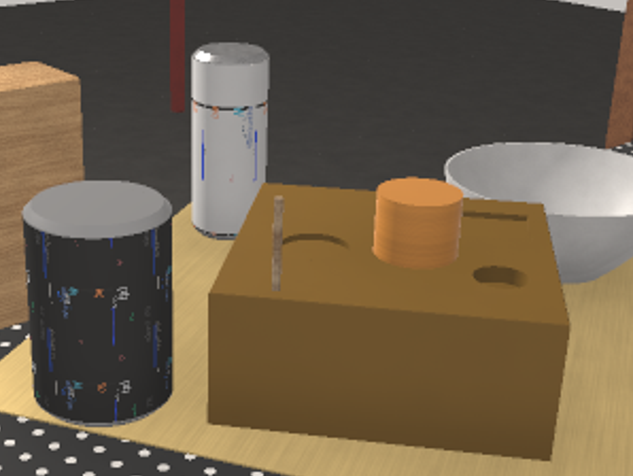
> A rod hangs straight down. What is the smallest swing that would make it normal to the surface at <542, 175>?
61 deg
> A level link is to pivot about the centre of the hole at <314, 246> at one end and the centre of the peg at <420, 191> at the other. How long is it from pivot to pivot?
5.4 centimeters
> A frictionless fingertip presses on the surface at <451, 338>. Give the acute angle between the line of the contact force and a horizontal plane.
0 deg
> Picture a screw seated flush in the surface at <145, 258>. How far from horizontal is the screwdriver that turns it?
0 deg
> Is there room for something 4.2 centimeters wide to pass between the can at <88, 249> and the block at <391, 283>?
No
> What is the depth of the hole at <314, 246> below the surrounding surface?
0.4 centimeters
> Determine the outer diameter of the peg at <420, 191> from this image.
4.5 centimeters
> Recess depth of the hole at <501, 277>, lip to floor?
0.9 centimeters
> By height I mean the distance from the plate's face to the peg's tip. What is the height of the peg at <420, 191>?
3.4 centimeters
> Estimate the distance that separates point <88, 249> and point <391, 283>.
15.2 centimeters
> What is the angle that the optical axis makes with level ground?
22 deg
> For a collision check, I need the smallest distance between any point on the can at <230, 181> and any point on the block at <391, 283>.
8.3 centimeters
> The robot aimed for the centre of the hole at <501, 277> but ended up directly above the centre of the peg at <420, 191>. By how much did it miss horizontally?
5.0 centimeters
